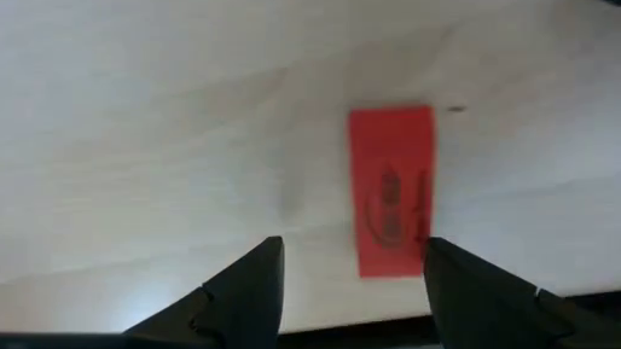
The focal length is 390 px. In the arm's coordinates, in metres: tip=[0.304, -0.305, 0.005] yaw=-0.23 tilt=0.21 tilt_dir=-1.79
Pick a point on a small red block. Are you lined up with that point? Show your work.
Small red block: at (393, 191)
Where the gripper would land: (341, 229)
Error right in the picture ~ 0.014 m
Error up in the picture ~ 0.016 m
Picture right, in the arm's axes = (cos(yaw), sin(yaw)) = (cos(-0.23), sin(-0.23)) = (0.974, -0.228)
Picture up, in the arm's axes = (-sin(yaw), cos(yaw)) = (0.228, 0.974)
Move = error right * picture right + error up * picture up = 0.014 * (0.974, -0.228) + 0.016 * (0.228, 0.974) = (0.017, 0.012) m
Goal = tip + move = (0.304, -0.305) + (0.017, 0.012) = (0.321, -0.293) m
Length of the move = sqrt(0.017**2 + 0.012**2) = 0.021 m
Lined up (within 0.02 m)? 0.021 >= 0.02, so no
